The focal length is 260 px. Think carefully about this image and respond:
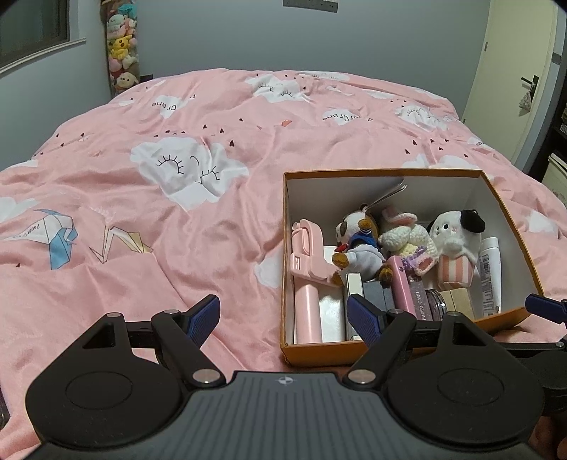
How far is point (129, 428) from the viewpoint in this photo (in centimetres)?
3.7

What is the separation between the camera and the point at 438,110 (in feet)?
3.27

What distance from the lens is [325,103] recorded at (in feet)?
2.67

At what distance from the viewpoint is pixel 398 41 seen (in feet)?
5.27

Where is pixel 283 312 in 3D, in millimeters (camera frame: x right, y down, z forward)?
(-1, 67, 228)

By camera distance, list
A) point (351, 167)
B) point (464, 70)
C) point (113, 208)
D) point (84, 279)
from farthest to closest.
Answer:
point (464, 70) > point (351, 167) > point (113, 208) > point (84, 279)

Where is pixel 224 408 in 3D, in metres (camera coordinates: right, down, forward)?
(-0.013, 0.038, 0.048)

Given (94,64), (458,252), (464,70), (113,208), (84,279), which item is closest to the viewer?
(84,279)

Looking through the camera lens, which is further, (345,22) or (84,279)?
(345,22)

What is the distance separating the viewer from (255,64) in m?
1.79

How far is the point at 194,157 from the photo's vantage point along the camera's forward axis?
1.564ft

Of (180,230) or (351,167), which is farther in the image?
(351,167)

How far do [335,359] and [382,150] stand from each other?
42.5cm

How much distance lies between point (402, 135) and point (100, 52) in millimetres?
2252

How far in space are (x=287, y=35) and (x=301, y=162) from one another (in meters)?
1.85

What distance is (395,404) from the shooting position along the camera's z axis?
0.153 ft

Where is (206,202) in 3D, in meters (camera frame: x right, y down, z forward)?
(-0.133, -0.059, 0.434)

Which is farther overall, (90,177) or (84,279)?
(90,177)

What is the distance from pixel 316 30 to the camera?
5.242ft

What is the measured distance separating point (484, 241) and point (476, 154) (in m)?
0.37

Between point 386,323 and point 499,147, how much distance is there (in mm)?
2494

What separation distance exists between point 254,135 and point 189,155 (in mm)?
140

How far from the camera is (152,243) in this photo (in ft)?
1.18
